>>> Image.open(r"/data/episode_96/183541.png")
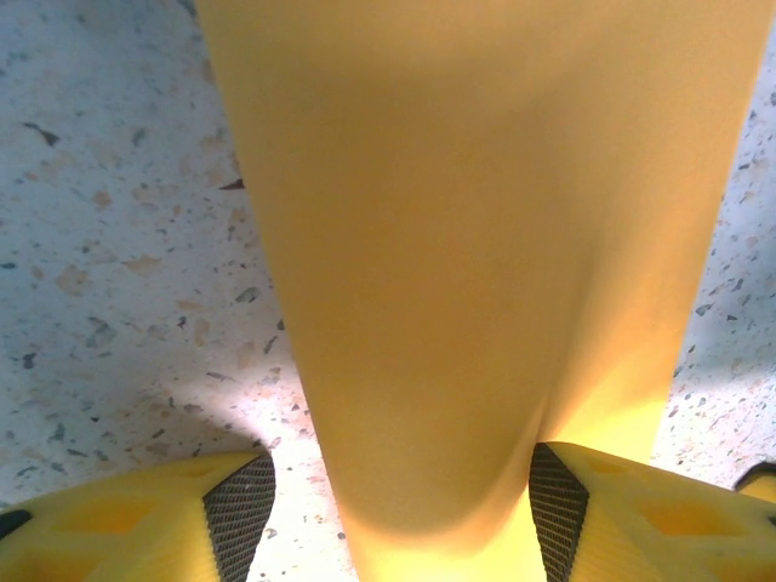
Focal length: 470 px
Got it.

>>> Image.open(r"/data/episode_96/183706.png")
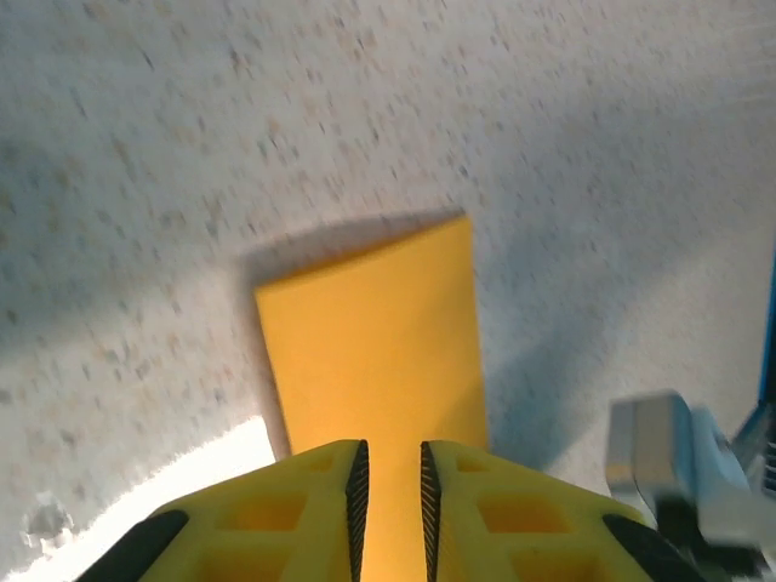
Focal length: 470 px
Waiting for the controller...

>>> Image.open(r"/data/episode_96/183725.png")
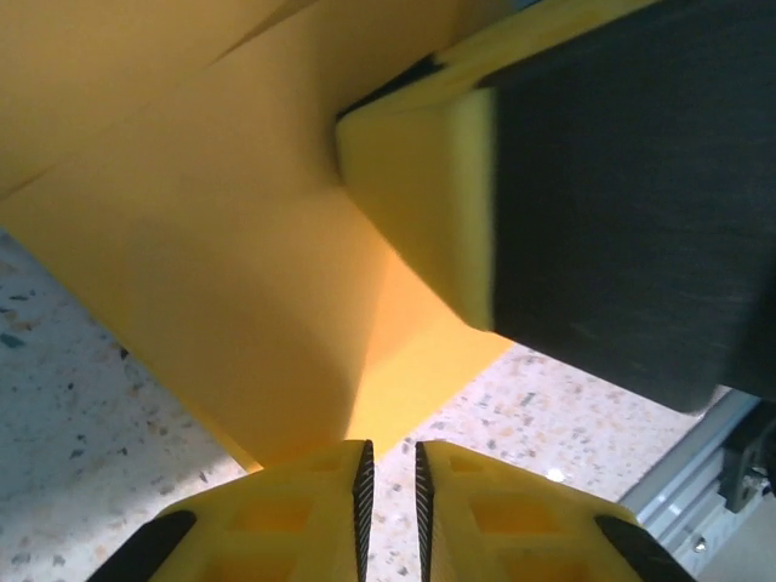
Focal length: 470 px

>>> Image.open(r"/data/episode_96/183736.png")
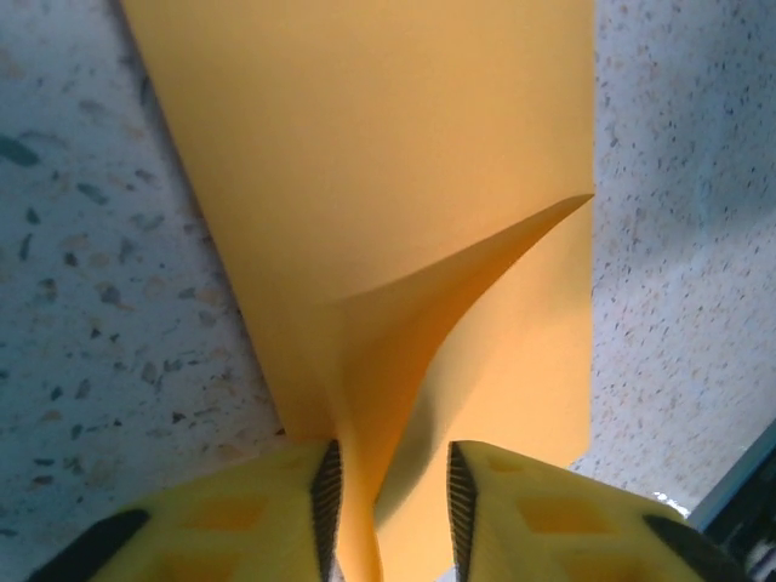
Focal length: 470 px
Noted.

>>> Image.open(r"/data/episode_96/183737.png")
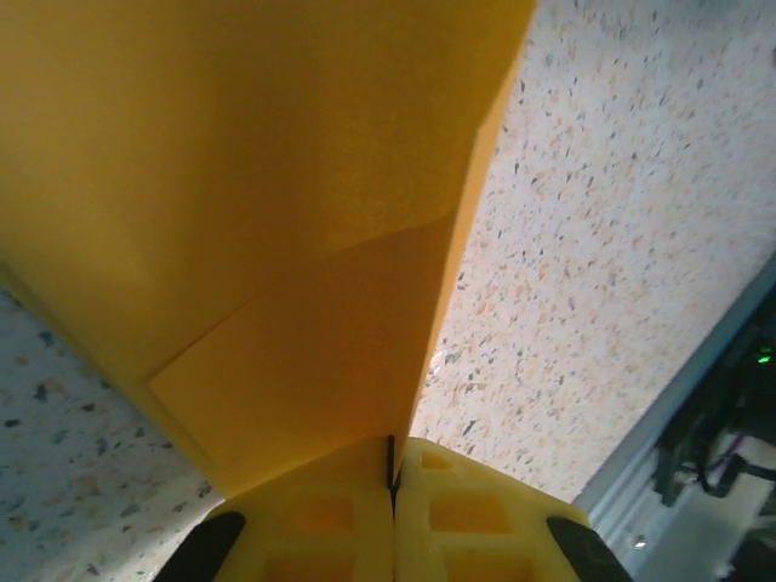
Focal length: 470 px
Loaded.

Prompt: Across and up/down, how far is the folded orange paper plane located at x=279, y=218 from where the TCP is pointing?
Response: Correction is 20 millimetres to the left and 47 millimetres up.

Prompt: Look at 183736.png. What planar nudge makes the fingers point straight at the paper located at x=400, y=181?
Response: Move 1 millimetre to the right and 50 millimetres up.

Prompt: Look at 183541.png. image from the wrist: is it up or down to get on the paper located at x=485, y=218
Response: Up.

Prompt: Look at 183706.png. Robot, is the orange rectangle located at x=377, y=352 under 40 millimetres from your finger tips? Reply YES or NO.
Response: NO

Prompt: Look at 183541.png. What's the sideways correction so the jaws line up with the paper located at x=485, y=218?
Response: That's 14 millimetres to the right.

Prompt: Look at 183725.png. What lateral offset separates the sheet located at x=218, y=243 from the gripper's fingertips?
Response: Close to 31 millimetres to the left.

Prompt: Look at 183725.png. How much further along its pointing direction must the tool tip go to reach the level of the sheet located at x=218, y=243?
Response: The sheet located at x=218, y=243 is 8 millimetres ahead.

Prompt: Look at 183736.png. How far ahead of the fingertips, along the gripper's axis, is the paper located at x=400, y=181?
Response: 22 millimetres more.

